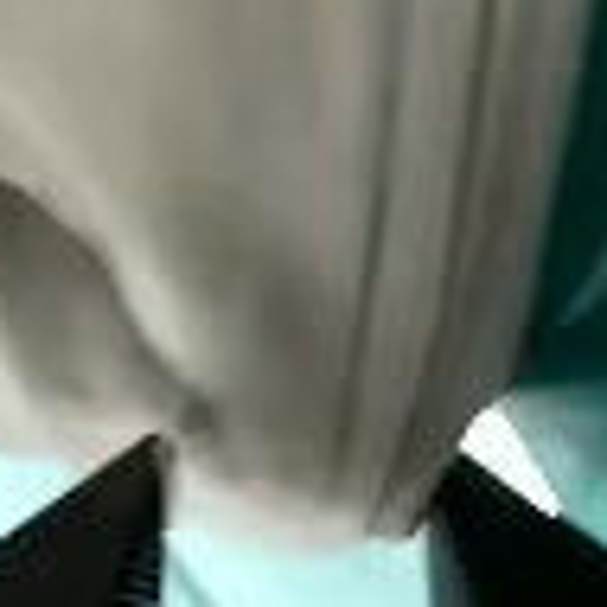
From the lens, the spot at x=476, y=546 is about 13.8cm away.
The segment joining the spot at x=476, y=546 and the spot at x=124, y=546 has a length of 3.3cm.
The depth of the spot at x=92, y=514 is 14.1cm.
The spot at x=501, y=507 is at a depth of 14.3cm.
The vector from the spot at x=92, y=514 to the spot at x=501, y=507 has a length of 3.9cm.
